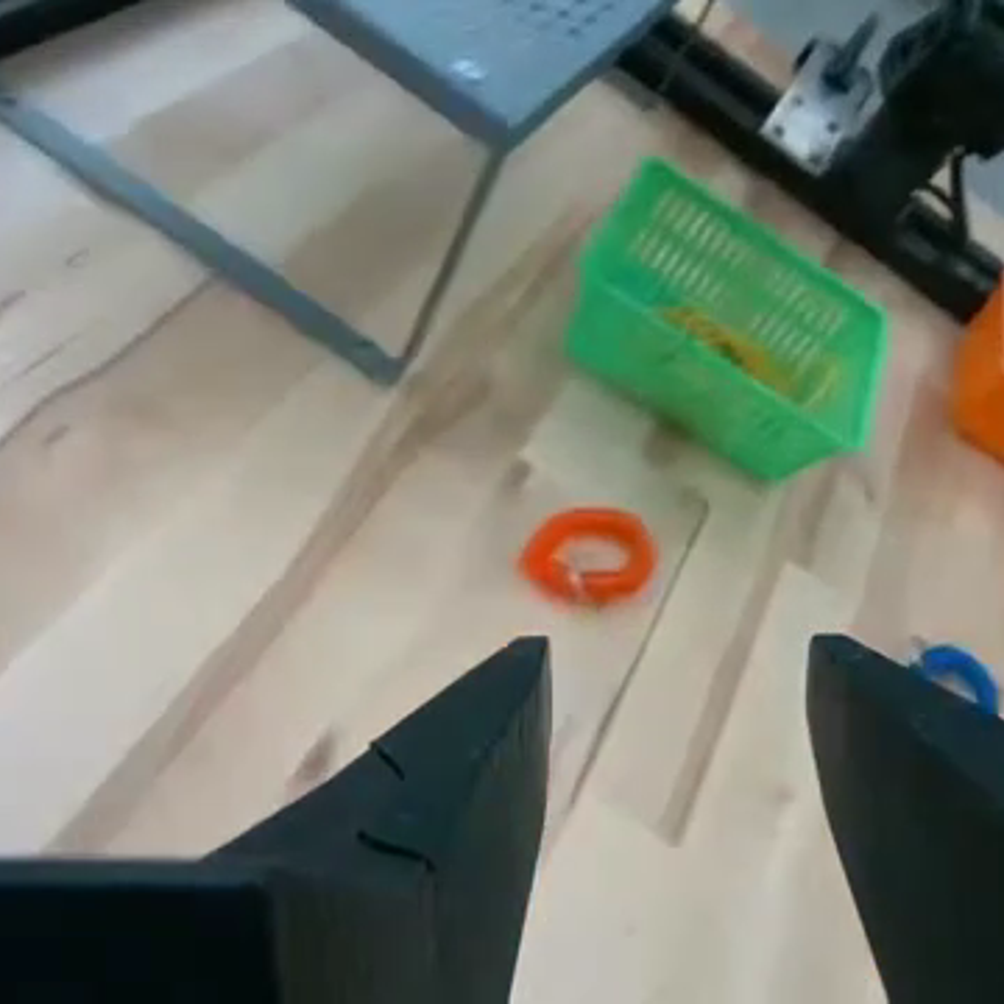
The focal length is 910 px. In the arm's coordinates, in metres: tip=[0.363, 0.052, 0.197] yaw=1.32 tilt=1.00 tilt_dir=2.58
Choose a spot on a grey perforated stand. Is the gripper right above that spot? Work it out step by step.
Grey perforated stand: pixel (489, 57)
Spot straight below the gripper: (342, 926)
Offset right in the picture ≈ -0.019 m (measured parallel to the ground, though from here the point appears right of the landing spot)
Offset up in the picture ≈ 0.234 m
Picture right, in the arm's axes = (cos(yaw), sin(yaw)) = (cos(1.32), sin(1.32)) = (0.248, 0.969)
Picture up, in the arm's axes = (-sin(yaw), cos(yaw)) = (-0.969, 0.248)
Move = offset right × picture right + offset up × picture up = -0.019 × (0.248, 0.969) + 0.234 × (-0.969, 0.248) = (-0.231, 0.040) m
Target = tip + move = (0.363, 0.052) + (-0.231, 0.040) = (0.132, 0.092) m
Length of the move = √((-0.231)² + 0.040²) = 0.234 m
Lined up (within 0.02 m)? 0.234 ≥ 0.02, so no
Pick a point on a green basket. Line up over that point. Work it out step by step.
Green basket: pixel (687, 283)
Spot straight below the gripper: (342, 926)
Offset right in the picture ≈ 0.126 m
Offset up in the picture ≈ 0.318 m
Picture right, in the arm's axes = (cos(yaw), sin(yaw)) = (cos(1.32), sin(1.32)) = (0.248, 0.969)
Picture up, in the arm's axes = (-sin(yaw), cos(yaw)) = (-0.969, 0.248)
Move = offset right × picture right + offset up × picture up = 0.126 × (0.248, 0.969) + 0.318 × (-0.969, 0.248) = (-0.277, 0.201) m
Target = tip + move = (0.363, 0.052) + (-0.277, 0.201) = (0.086, 0.253) m
Length of the move = √((-0.277)² + 0.201²) = 0.342 m
Lined up to begin with (within 0.02 m)? 0.342 ≥ 0.02, so no
